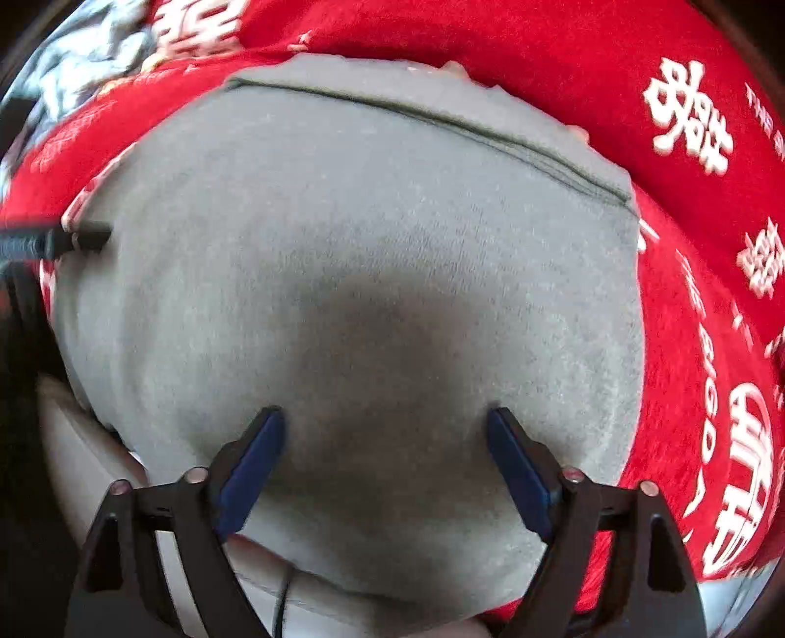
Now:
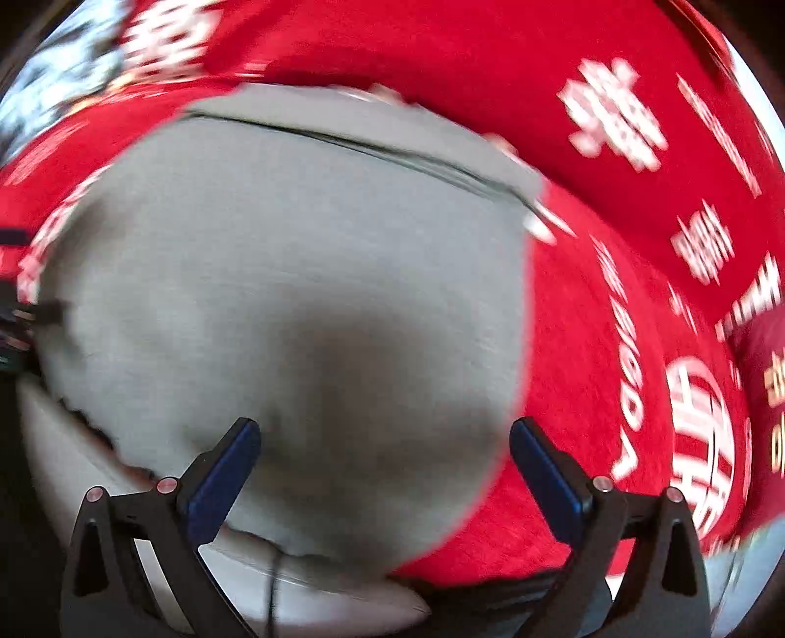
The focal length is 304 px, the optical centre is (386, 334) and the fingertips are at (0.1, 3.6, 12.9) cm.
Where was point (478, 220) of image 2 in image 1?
[581, 215]
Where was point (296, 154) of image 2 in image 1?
[362, 125]
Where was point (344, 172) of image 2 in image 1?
[423, 149]
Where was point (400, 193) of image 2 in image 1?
[492, 179]
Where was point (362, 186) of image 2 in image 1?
[446, 167]
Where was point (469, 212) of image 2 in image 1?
[572, 206]
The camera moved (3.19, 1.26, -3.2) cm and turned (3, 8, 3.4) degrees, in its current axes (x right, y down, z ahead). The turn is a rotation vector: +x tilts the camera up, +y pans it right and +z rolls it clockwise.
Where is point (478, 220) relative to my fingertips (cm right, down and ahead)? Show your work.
Same point in image 1: (581, 215)
Lens distortion: too large to triangulate
Estimated depth: about 22.5 cm
Right of the camera: about 7.5 cm
Down from the camera: about -9.2 cm
From the fingertips = (right, down, depth) - fingertips = (7.5, -9.2, 22.5) - (0.1, 3.6, 12.9) = (7.4, -12.8, 9.6) cm
Would closing now pinch that exact spot? no
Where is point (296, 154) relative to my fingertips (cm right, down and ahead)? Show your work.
Same point in image 1: (362, 125)
Lens distortion: too large to triangulate
Estimated depth: about 22.5 cm
Right of the camera: about -7.9 cm
Down from the camera: about -15.9 cm
From the fingertips = (right, down, depth) - fingertips = (-7.9, -15.9, 22.5) - (0.1, 3.6, 12.9) = (-8.0, -19.5, 9.6) cm
Would closing now pinch that exact spot? no
